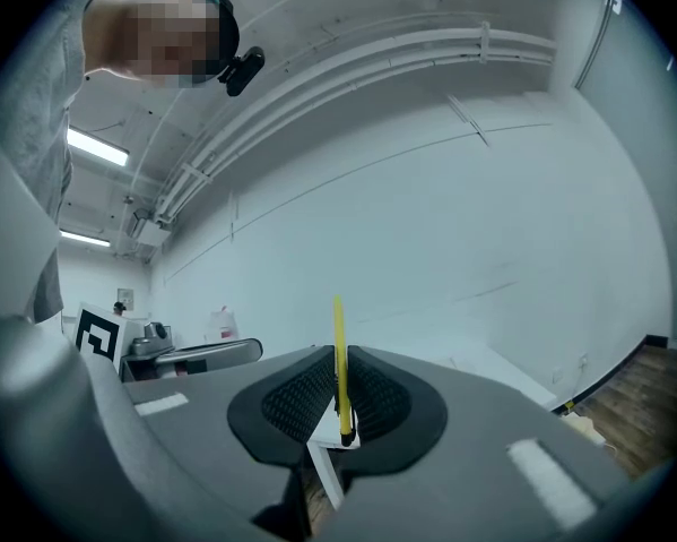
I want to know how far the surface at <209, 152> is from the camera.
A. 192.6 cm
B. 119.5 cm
B. 119.5 cm
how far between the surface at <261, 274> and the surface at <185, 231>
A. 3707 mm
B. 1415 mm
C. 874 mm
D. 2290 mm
D. 2290 mm
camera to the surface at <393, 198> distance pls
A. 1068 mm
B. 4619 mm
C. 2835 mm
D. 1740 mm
A. 1068 mm
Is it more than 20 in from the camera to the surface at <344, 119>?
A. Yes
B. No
A. Yes
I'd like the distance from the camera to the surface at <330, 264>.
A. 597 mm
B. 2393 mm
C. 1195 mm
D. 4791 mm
C. 1195 mm
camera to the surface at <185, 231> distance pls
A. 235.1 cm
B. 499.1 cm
A. 235.1 cm
